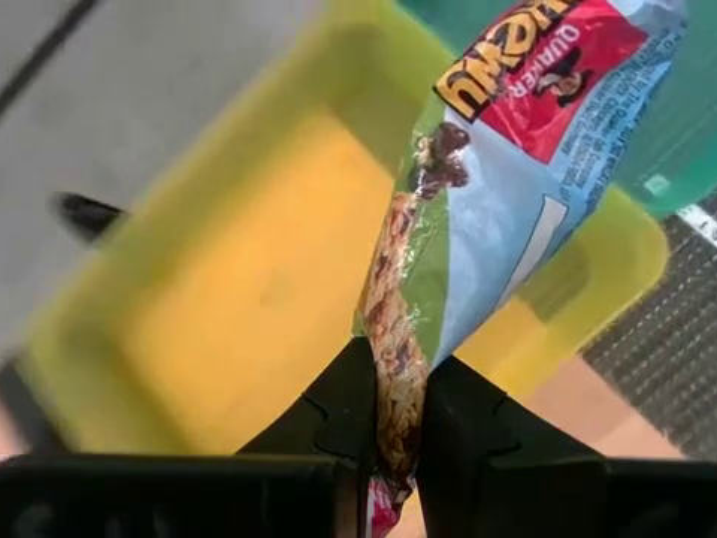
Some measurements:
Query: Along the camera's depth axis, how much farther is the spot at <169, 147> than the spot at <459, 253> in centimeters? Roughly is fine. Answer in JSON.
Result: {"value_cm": 114}
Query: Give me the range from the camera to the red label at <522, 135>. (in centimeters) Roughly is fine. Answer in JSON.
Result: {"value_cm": 9}
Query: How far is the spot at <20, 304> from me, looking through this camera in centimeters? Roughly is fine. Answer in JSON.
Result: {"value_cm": 124}
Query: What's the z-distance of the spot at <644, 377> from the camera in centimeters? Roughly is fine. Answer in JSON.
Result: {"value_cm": 24}
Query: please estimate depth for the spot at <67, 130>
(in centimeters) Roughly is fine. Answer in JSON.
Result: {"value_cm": 130}
